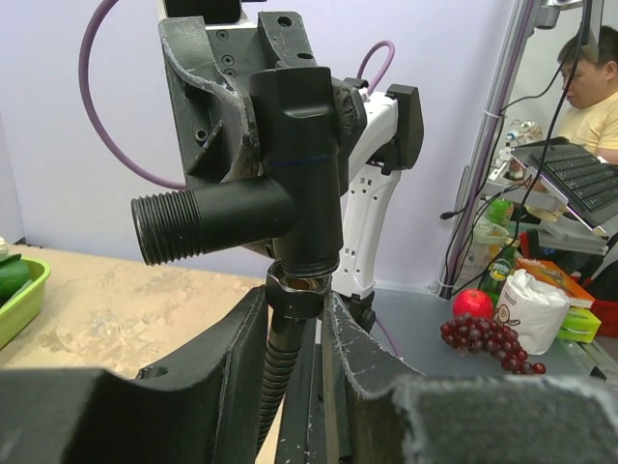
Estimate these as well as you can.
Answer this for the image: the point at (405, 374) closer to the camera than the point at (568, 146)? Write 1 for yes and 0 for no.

1

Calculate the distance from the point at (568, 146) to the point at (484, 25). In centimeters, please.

27.8 cm

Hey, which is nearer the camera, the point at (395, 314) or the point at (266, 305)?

The point at (266, 305)

